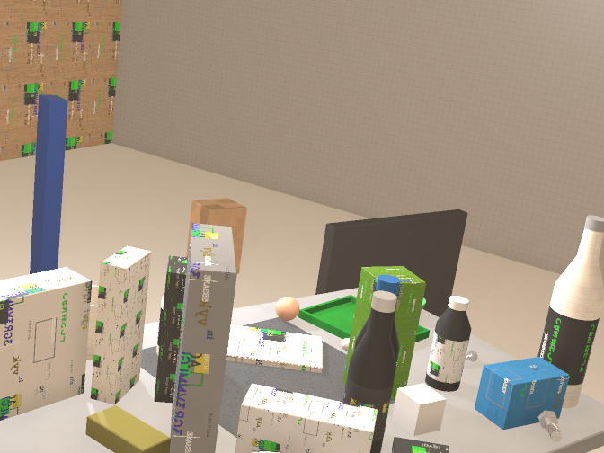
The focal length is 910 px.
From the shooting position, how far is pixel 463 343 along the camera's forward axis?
4.618 ft

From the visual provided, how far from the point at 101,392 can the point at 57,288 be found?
169mm

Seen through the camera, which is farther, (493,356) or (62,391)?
(493,356)

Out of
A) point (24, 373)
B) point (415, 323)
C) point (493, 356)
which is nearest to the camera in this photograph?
point (24, 373)

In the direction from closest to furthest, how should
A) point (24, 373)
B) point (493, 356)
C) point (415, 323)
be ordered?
point (24, 373) → point (415, 323) → point (493, 356)

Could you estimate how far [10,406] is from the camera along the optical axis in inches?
46.09

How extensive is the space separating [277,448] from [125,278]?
0.977 ft

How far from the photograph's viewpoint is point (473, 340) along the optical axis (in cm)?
164.1

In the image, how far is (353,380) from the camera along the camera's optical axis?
1.153 meters

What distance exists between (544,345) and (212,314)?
631 mm

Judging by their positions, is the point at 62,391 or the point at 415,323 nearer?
the point at 62,391

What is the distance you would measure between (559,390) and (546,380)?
0.041m

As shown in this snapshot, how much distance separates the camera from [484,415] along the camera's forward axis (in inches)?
53.70

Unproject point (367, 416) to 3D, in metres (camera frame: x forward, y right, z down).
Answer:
(1.116, 0.080, 0.233)

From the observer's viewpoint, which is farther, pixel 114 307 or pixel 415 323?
pixel 415 323

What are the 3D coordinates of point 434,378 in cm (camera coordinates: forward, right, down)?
(142.8, 20.8, 23.9)

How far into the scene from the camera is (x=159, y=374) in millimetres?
1255

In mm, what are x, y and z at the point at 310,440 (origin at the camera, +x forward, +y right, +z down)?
(1098, 10, 259)

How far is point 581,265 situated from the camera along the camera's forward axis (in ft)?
4.538

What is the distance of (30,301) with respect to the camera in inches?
45.08

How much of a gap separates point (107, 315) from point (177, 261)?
122 millimetres

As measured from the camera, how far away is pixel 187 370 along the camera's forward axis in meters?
1.048

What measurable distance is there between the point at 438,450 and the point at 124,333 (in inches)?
17.65
